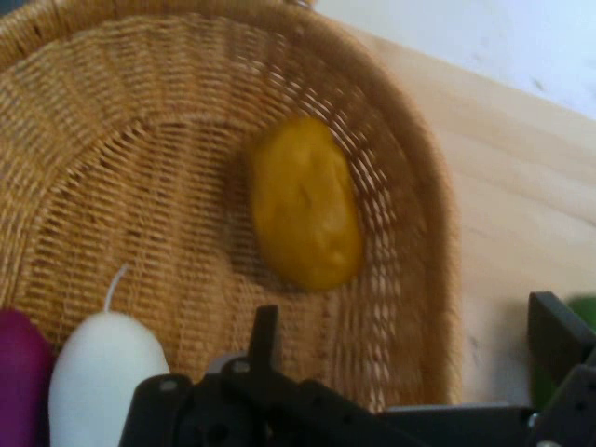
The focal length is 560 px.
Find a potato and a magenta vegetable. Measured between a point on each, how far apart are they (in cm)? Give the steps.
Potato: pixel (306, 199), depth ~ 27.6 cm
Magenta vegetable: pixel (19, 373), depth ~ 24.8 cm
Gap across the image ~ 14.8 cm
Depth gap = 27.6 - 24.8 = 2.8 cm
Total distance = sqrt(gap across the image**2 + depth gap**2) = sqrt(14.8**2 + 2.8**2) = 15.1 cm
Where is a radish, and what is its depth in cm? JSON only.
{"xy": [103, 373], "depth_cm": 24.7}
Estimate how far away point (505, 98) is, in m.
0.366
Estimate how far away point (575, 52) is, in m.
0.380
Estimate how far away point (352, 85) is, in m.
0.302
